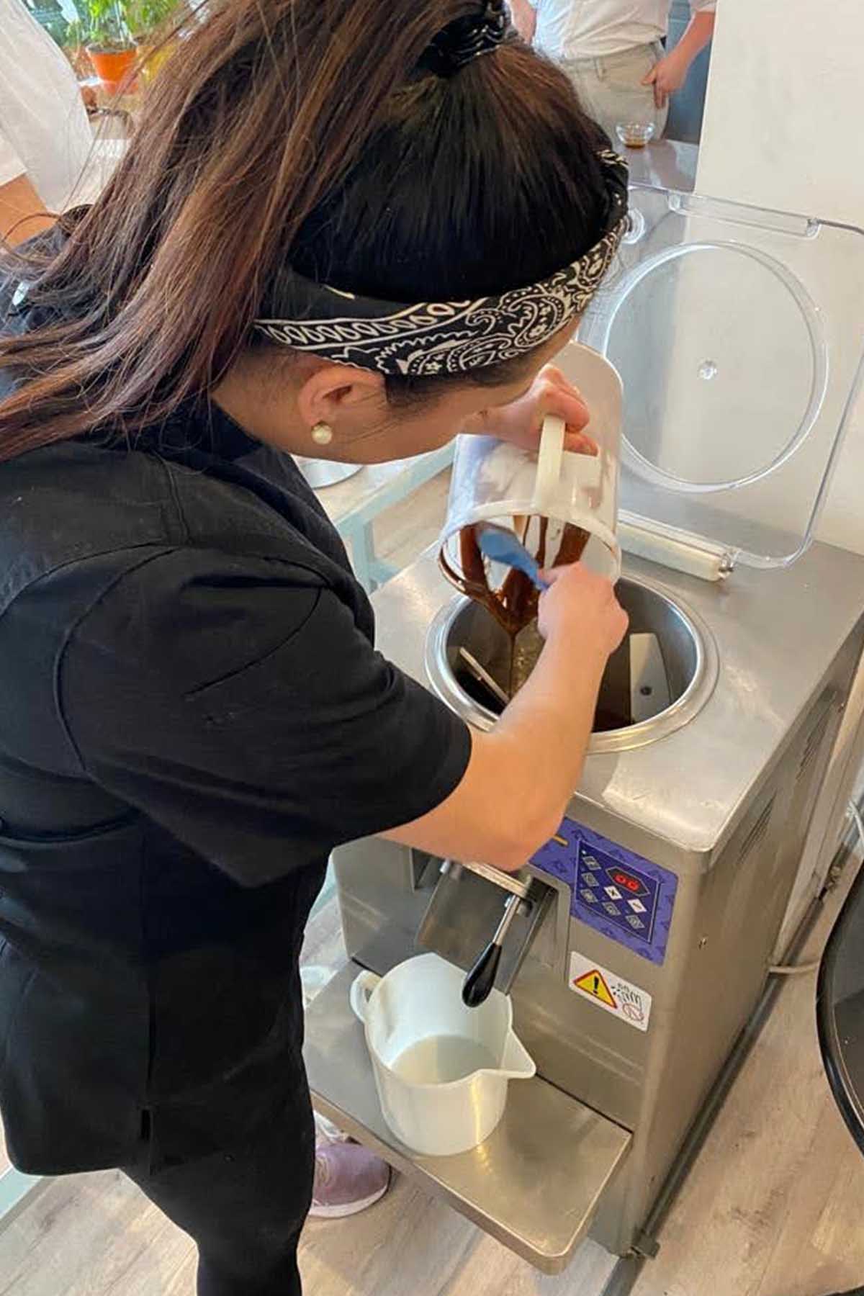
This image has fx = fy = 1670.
Quick check: width of the white jug at (437, 1055)?

It measures about 0.6 feet.

Quick check: the pink sneaker wider than 0.18 feet?

yes

distance from the white jug at (437, 1055) to the paisley bandana headband at (444, 319)?

Around 2.8 feet.

